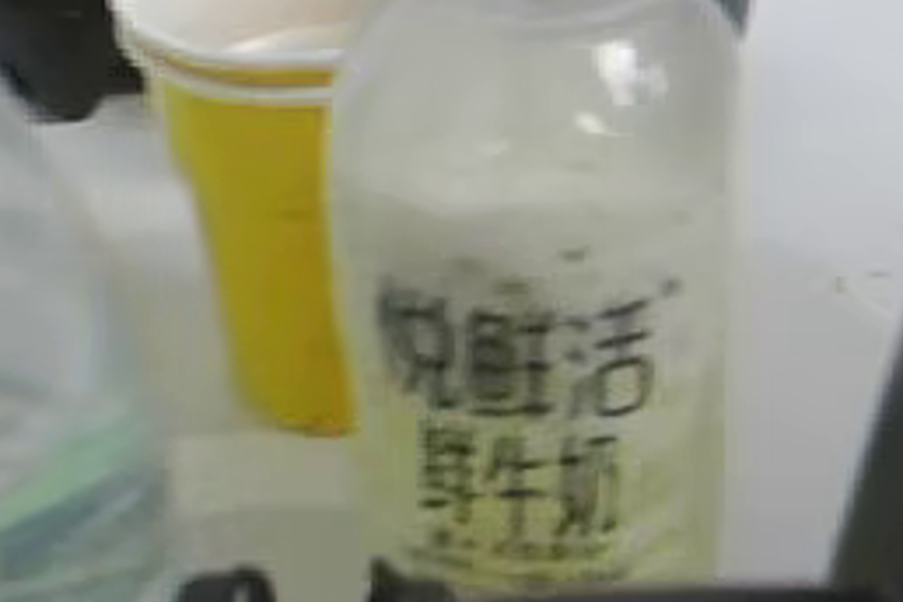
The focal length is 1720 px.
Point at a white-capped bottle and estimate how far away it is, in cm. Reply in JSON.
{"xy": [537, 99], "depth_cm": 19.7}
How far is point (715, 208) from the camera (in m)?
0.204
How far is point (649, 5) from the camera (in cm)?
19.8
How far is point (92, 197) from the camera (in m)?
0.406
